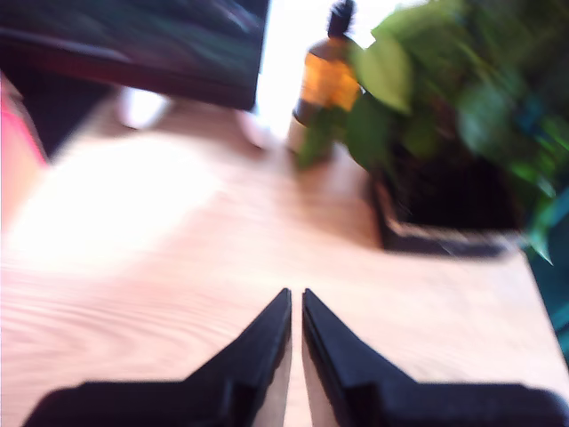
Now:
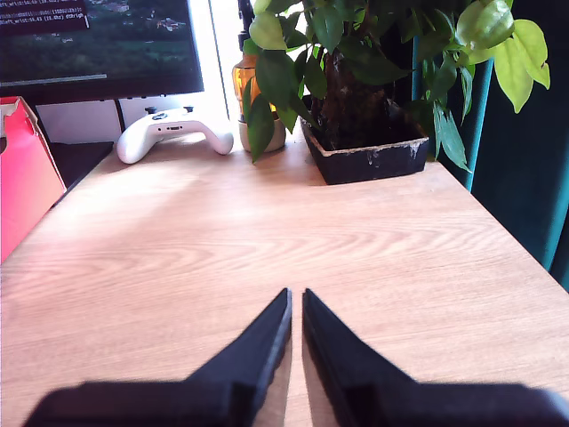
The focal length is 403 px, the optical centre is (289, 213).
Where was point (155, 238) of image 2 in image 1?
[160, 302]
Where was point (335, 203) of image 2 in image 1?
[388, 294]
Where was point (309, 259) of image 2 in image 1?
hidden
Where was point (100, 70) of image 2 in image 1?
[115, 45]
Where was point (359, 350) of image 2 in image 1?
on the gripper
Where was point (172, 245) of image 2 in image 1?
[180, 321]
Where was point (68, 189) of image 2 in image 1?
[47, 162]
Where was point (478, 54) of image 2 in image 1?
out of view
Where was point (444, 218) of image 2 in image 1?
[512, 366]
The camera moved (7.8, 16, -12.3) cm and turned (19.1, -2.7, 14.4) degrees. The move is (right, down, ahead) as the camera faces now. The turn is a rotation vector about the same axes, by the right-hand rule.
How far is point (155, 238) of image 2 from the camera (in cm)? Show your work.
Same point in image 1: (160, 302)
Lens distortion: small
Corrected for the turn = (160, 302) rotated by (-19.1, 2.7, -14.4) degrees = (210, 490)
Disparity in y = 490 - 238 = 252 px
Pixels from centre = 490 - 213 = 277 px
Depth = (focal length × move down - pixels from centre × move ahead) / disparity = (403 × 16 - 277 × (-12.3)) / 252 = (6448 - (-3407.1)) / 252 = 9855.1 / 252 = 39.1 cm
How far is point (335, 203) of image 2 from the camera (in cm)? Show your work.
Same point in image 1: (388, 294)
Lens distortion: small
Corrected for the turn = (388, 294) rotated by (-19.1, 2.7, -14.4) degrees = (460, 415)
Disparity in y = 415 - 203 = 212 px
Pixels from centre = 415 - 213 = 202 px
Depth = (focal length × move down - pixels from centre × move ahead) / disparity = (403 × 16 - 202 × (-12.3)) / 212 = (6448 - (-2484.6)) / 212 = 8932.6 / 212 = 42.1 cm
